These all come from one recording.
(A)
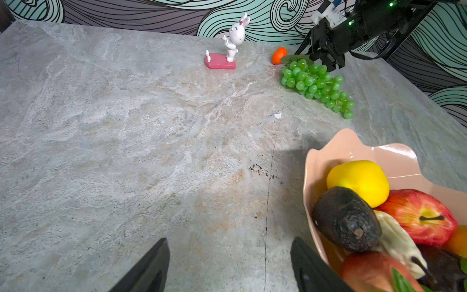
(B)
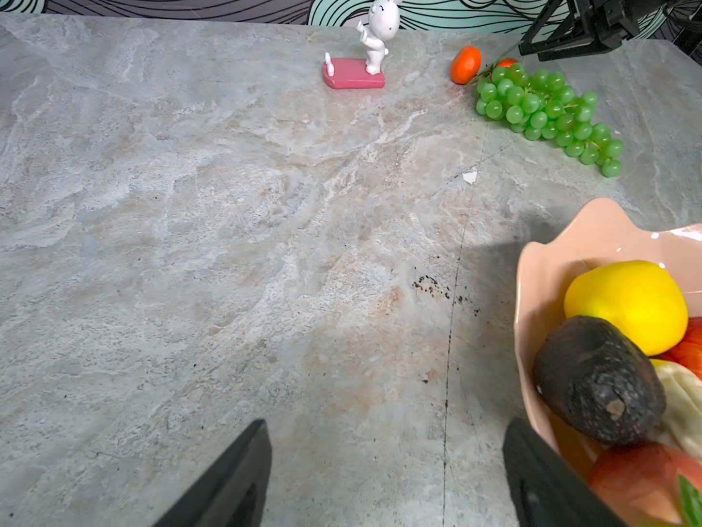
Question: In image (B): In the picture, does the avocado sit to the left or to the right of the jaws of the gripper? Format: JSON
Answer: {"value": "right"}

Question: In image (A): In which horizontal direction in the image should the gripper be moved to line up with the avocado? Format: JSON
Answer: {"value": "right"}

